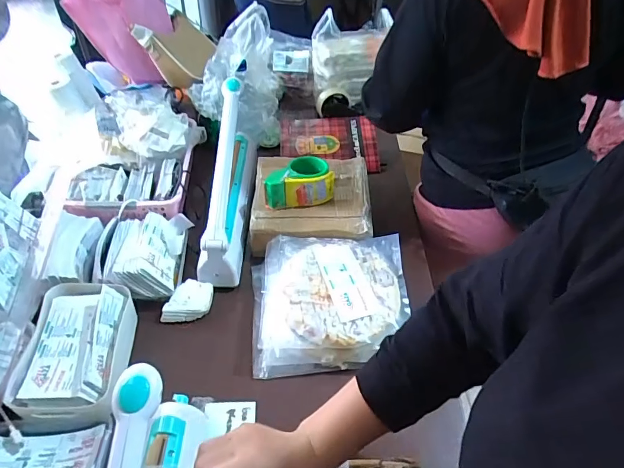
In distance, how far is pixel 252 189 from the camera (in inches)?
37.11

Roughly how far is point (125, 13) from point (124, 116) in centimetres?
29.5

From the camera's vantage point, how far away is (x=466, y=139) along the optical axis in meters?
0.733

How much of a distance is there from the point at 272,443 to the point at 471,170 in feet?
1.987

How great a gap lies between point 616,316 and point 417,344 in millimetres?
219

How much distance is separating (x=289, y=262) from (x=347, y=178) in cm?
26.3

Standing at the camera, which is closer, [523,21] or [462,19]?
[523,21]

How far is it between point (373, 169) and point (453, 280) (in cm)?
65.6

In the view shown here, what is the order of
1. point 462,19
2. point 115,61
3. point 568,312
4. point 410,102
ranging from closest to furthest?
point 568,312 < point 462,19 < point 410,102 < point 115,61

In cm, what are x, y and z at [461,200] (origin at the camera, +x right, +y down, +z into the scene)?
(29.7, -6.6, 81.9)

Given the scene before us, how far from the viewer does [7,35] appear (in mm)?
1927

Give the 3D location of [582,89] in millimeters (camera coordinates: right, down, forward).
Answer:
(476, -254, 729)

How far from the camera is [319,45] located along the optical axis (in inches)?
45.84

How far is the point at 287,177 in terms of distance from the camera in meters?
0.781

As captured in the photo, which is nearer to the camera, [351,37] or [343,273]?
[343,273]

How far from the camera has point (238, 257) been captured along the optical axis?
2.471 feet

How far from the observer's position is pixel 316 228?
30.89 inches

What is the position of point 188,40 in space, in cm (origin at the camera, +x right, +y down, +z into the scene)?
(-34.7, -54.2, 115.1)

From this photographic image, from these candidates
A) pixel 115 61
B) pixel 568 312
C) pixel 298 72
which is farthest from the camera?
pixel 298 72

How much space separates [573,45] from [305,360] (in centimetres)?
63.1

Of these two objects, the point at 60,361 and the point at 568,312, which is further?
the point at 60,361

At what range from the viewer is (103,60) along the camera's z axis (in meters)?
1.075

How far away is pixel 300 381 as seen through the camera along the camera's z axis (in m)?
0.649
